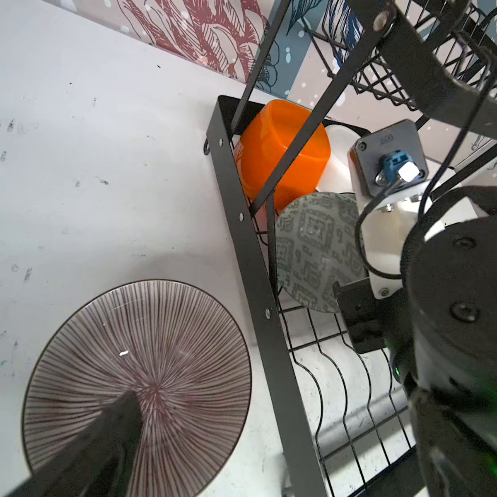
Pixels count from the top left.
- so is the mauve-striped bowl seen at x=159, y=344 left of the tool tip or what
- yes
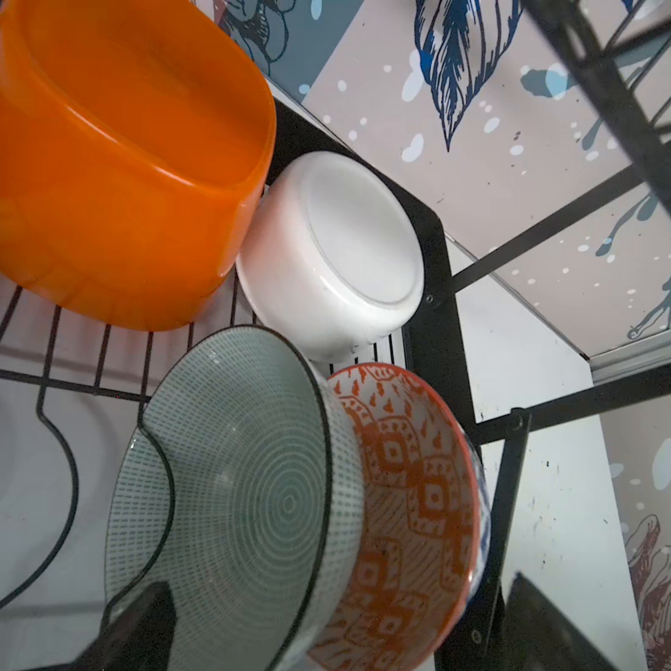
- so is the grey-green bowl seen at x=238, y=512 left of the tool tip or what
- yes
